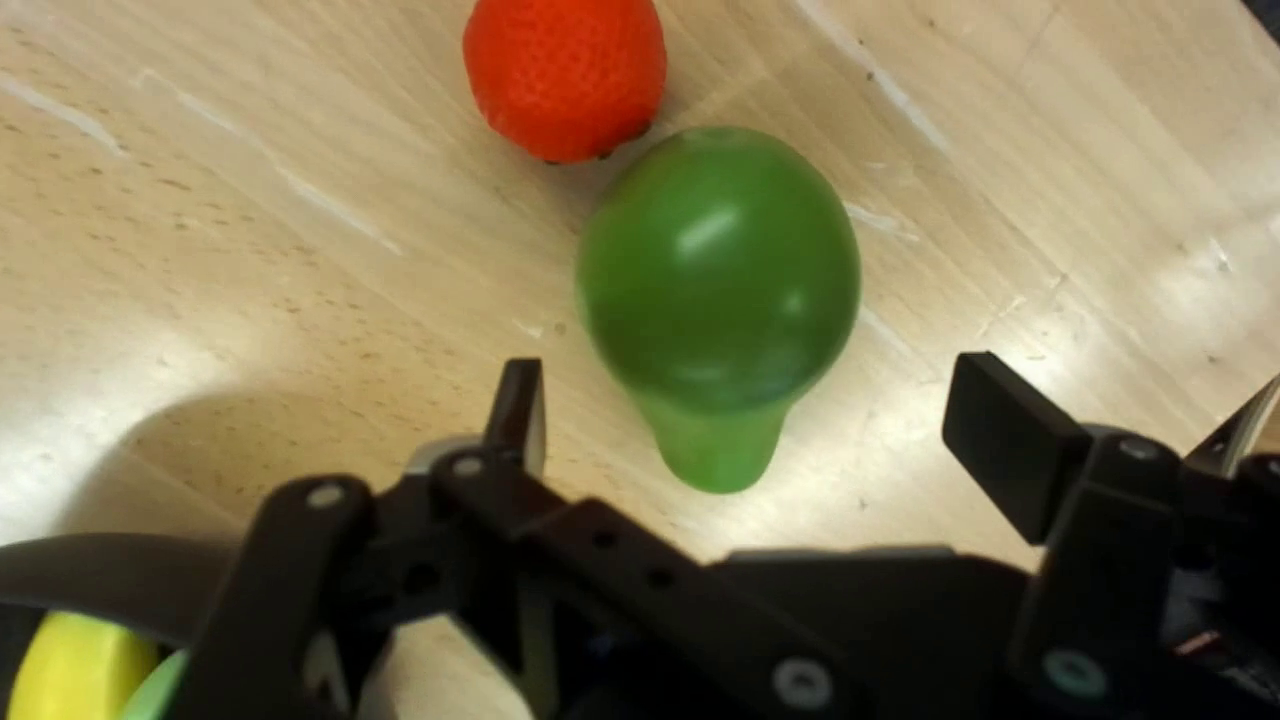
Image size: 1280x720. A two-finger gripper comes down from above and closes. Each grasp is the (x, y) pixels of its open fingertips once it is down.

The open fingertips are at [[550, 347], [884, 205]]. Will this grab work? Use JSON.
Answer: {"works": true}

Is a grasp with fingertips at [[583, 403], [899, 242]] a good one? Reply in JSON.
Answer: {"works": true}

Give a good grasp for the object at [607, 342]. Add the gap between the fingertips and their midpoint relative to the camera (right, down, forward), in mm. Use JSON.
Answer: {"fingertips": [[578, 390], [895, 247]], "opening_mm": 86, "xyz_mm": [23, -11, 184]}

